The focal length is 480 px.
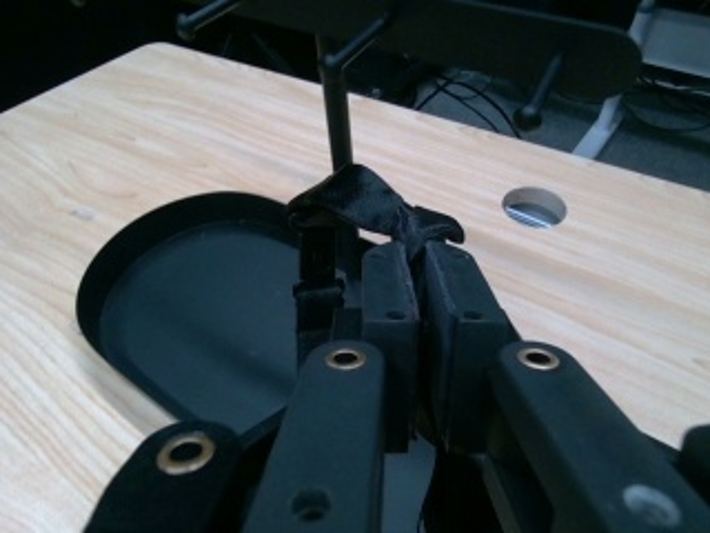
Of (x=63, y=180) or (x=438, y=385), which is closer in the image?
(x=438, y=385)

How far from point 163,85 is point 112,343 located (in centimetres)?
36.2

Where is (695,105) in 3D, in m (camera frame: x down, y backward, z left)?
(-0.564, -1.630, -1.194)

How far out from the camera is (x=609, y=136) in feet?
4.88

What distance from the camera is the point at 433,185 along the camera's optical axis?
0.40 m

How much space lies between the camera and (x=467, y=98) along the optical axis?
1742 mm

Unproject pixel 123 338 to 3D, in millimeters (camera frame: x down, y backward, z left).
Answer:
(46, -314, 148)

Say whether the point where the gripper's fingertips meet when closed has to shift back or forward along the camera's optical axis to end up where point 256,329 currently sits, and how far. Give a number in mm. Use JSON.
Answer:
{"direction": "forward", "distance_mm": 199}

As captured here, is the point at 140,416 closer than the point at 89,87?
Yes

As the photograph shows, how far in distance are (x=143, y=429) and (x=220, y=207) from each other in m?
0.17

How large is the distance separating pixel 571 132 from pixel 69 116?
1.49m

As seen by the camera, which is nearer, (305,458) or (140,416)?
(305,458)

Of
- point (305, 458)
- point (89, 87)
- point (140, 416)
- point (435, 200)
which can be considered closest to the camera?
point (305, 458)

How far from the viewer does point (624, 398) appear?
0.26 metres

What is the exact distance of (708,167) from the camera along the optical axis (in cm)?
139.8

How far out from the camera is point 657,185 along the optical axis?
38.6 cm

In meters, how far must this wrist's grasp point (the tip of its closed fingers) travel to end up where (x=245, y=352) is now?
0.21

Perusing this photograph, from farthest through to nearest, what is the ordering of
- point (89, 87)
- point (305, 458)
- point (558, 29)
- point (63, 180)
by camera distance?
point (89, 87) > point (63, 180) > point (558, 29) > point (305, 458)

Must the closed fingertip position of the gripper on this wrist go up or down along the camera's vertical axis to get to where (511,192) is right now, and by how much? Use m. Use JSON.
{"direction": "up", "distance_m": 0.068}

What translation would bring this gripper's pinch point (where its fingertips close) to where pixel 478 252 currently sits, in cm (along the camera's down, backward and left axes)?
(-1.7, -23.5, -7.6)

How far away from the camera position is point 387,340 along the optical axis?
0.08 metres

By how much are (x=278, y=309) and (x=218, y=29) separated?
55.29 inches

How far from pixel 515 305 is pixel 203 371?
20.1 centimetres

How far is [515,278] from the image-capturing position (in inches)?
12.90

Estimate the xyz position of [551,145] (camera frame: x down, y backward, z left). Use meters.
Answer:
(-0.387, -1.515, -0.629)

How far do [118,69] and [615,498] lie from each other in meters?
0.69

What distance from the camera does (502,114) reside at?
1663 mm
